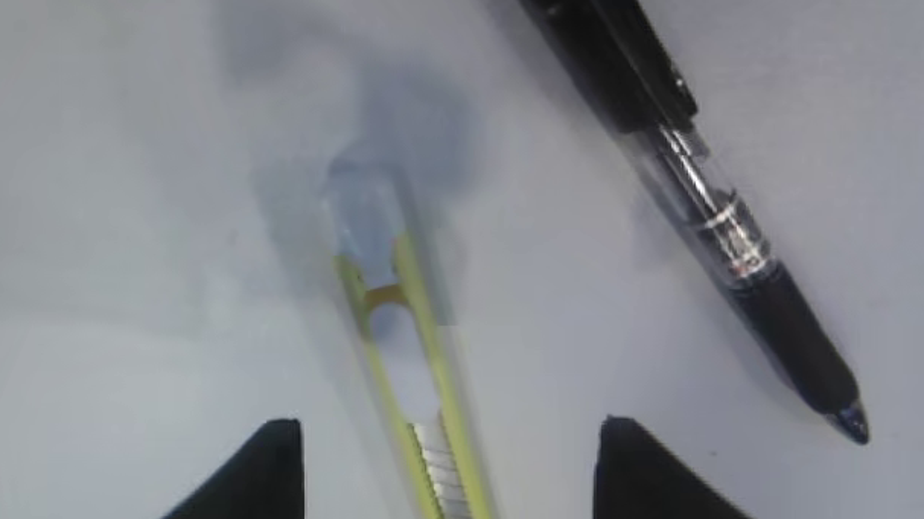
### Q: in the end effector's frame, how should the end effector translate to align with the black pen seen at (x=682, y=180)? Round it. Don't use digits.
Four centimetres right, four centimetres up.

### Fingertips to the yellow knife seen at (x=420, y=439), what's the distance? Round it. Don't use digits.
Five centimetres.

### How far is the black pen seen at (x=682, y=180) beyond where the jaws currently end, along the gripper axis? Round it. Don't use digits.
Four centimetres.

